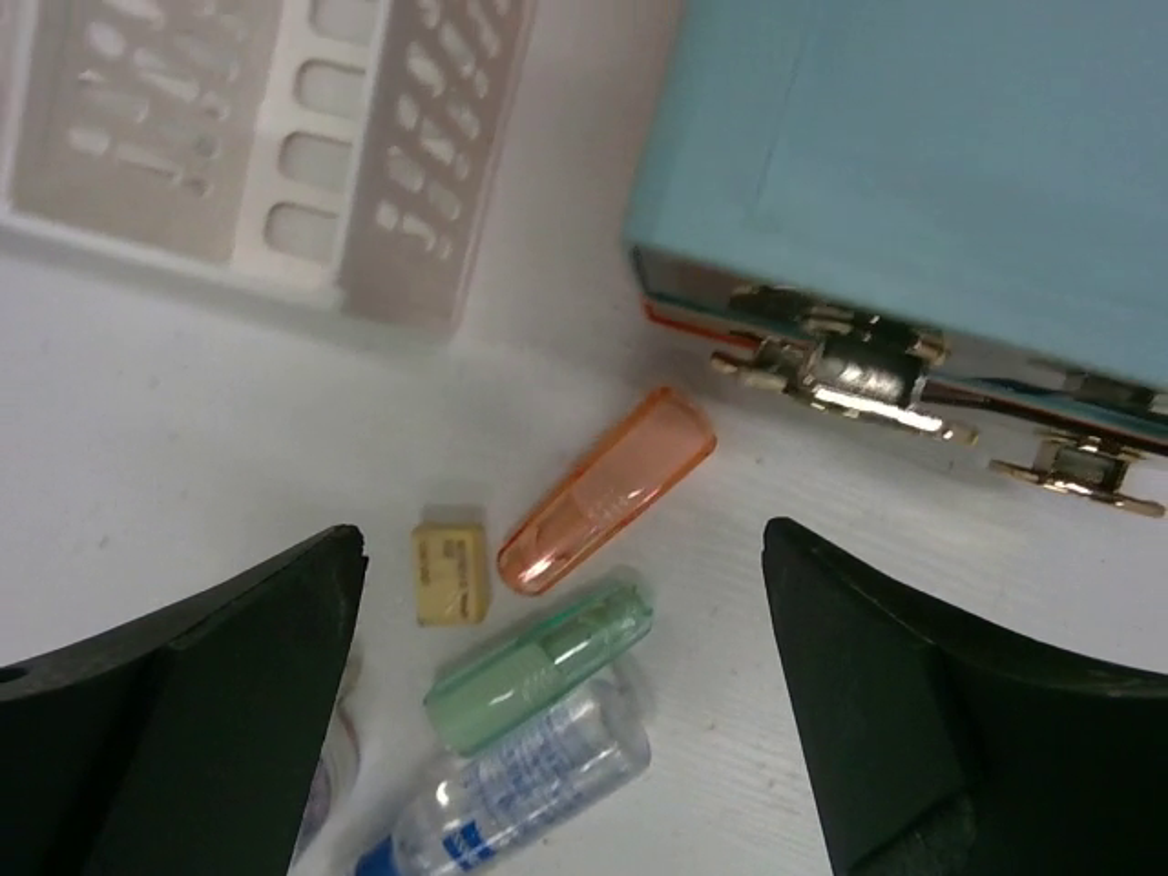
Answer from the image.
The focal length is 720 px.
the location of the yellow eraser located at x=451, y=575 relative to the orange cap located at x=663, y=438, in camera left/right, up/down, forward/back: 6.8 cm left, 4.5 cm down and 1.2 cm forward
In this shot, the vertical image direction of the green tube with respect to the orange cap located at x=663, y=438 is down.
